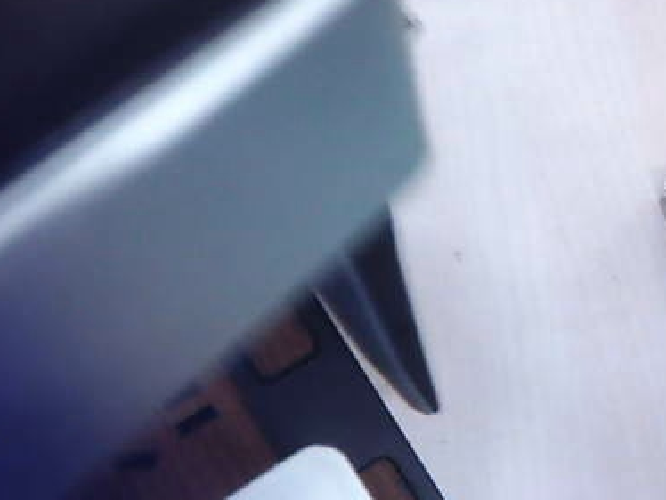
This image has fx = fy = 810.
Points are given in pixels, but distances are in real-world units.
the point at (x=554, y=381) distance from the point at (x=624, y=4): 4 inches
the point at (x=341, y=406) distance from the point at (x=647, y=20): 5 inches
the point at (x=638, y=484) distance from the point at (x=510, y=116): 4 inches
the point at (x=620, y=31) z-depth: 9 inches
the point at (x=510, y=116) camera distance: 8 inches
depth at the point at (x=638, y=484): 8 inches
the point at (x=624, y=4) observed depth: 9 inches
